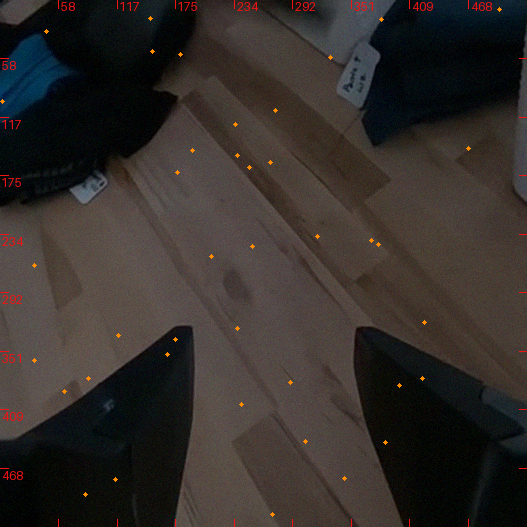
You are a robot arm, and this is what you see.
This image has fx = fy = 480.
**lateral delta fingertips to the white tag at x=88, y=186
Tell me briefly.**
0.168 m left.

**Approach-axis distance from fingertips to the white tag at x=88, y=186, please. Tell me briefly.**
Close to 0.400 m.

